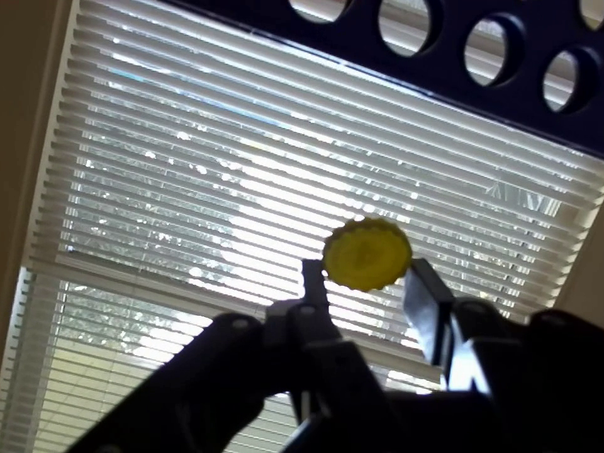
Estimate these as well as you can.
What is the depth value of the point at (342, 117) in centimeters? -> 75.9 cm
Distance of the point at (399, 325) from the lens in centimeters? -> 87.6 cm
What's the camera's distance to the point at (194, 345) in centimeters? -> 10.8 cm
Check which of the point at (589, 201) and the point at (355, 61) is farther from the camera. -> The point at (589, 201)
